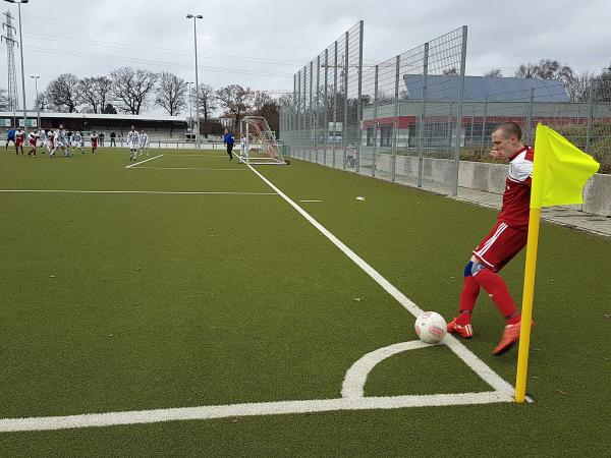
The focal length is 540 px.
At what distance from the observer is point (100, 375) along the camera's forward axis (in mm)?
3516

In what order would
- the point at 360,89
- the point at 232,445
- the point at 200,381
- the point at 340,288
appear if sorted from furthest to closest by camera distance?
the point at 360,89 → the point at 340,288 → the point at 200,381 → the point at 232,445

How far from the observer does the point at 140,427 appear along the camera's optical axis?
290cm

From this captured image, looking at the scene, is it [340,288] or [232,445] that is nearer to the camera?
[232,445]

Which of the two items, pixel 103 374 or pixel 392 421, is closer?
pixel 392 421

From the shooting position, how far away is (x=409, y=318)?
4.69 meters

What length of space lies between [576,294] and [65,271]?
17.9 feet

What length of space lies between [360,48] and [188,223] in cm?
1679

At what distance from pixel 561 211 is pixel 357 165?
43.8 feet

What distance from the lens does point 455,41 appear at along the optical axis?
14.7 metres

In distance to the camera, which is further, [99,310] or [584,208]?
[584,208]

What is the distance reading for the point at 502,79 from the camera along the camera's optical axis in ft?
117

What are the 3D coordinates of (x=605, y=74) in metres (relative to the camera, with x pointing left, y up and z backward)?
(-6.25, 3.21, -11.31)

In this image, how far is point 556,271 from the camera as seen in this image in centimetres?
641

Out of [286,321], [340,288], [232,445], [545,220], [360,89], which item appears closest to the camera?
[232,445]

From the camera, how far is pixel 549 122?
41.9ft

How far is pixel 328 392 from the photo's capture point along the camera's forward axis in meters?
3.30

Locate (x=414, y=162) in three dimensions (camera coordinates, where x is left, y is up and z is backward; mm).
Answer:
(-3857, 2350, -19125)

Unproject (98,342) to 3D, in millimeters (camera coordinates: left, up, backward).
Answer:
(1548, -848, -4055)

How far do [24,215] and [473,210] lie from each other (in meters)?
9.16

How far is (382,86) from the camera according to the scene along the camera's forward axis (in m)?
20.8

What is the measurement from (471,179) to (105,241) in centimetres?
1215

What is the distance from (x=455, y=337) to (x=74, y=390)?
2776 millimetres
